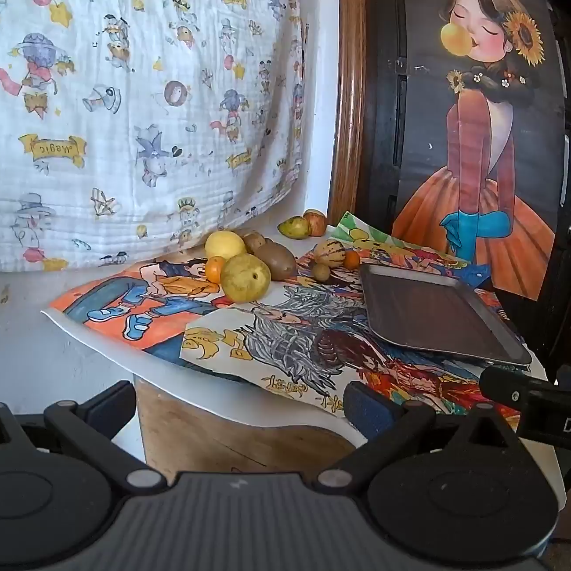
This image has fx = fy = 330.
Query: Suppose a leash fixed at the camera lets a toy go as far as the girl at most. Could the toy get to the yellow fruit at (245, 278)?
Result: yes
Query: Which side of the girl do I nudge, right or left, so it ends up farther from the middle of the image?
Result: left
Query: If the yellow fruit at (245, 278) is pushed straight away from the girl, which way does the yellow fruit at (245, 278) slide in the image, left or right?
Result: left
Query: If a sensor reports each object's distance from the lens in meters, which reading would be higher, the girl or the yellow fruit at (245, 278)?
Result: the girl
